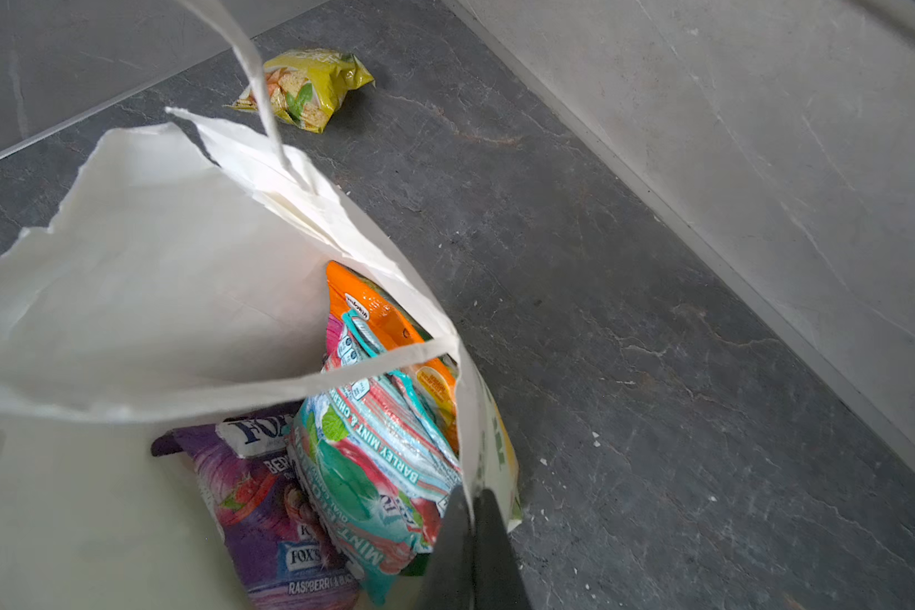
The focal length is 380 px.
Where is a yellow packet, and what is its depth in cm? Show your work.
Pixel: (311, 80)
Endpoints: (283, 53), (337, 108)
Size in pixels = √((337 - 283)² + (108 - 53)²) = 77 px
Actual size ≈ 8.7 cm
Distance from the camera = focal length × actual size / size in pixels = 380 × 8.7 / 77 = 42.9 cm
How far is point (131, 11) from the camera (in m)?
0.477
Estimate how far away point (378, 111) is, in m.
0.461
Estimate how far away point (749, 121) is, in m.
0.316
